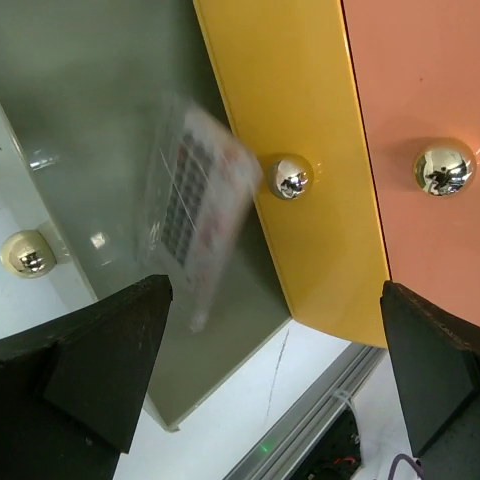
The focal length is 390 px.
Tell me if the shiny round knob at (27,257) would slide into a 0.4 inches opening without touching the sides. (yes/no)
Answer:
no
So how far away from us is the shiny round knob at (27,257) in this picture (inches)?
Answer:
7.0
